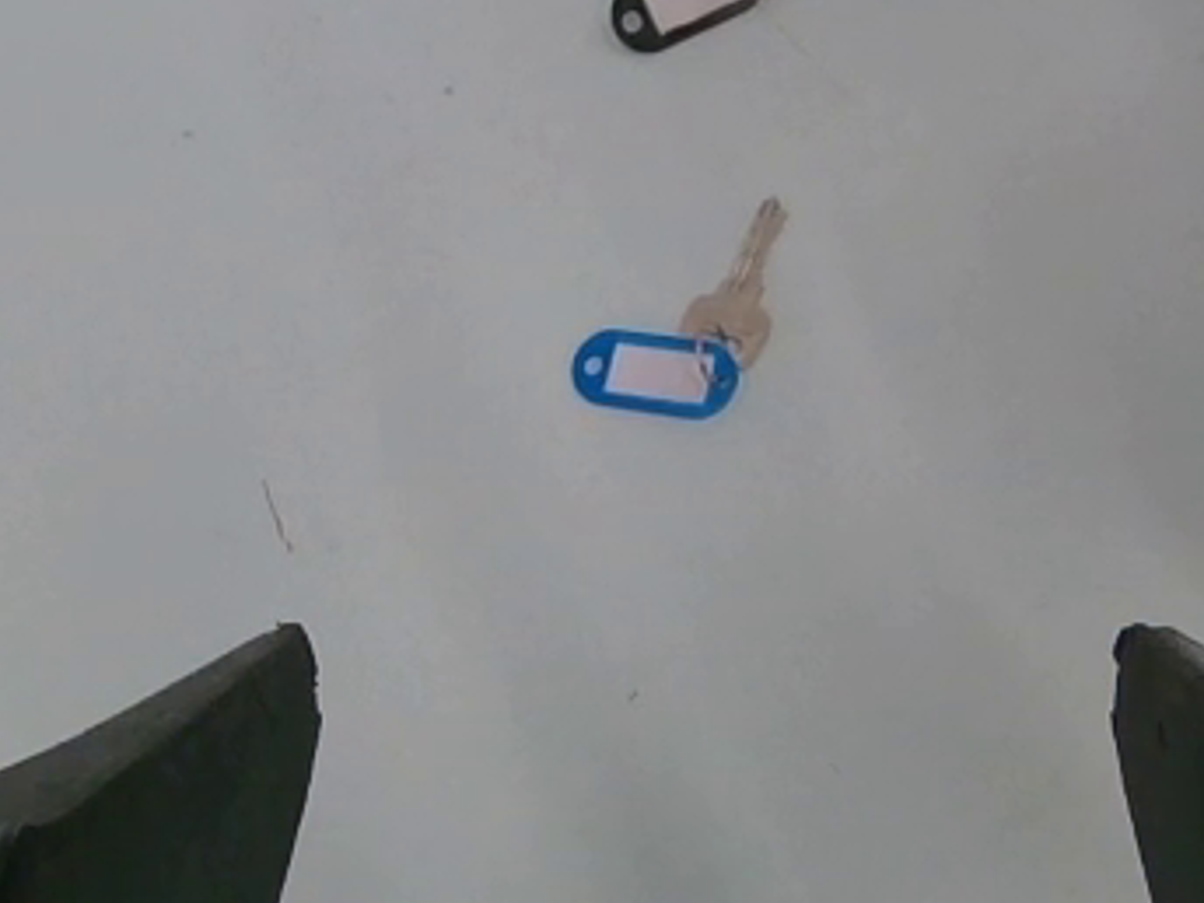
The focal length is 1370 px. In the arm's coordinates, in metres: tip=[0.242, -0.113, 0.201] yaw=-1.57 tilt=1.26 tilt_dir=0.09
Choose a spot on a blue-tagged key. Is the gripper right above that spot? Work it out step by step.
Blue-tagged key: at (624, 365)
Going straight down, the gripper lands at: (920, 852)
Gap right in the image ≈ -0.074 m
Gap up in the image ≈ 0.134 m
Image right, in the arm's axes = (cos(yaw), sin(yaw)) = (cos(-1.57), sin(-1.57)) = (0.001, -1.000)
Image up, in the arm's axes = (-sin(yaw), cos(yaw)) = (1.000, 0.001)
Move = gap right * image right + gap up * image up = -0.074 * (0.001, -1.000) + 0.134 * (1.000, 0.001) = (0.134, 0.074) m
Goal = tip + move = (0.242, -0.113) + (0.134, 0.074) = (0.376, -0.039) m
Distance to move = sqrt(0.134^2 + 0.074^2) = 0.153 m
Lined up (within 0.02 m)? 0.153 >= 0.02, so no
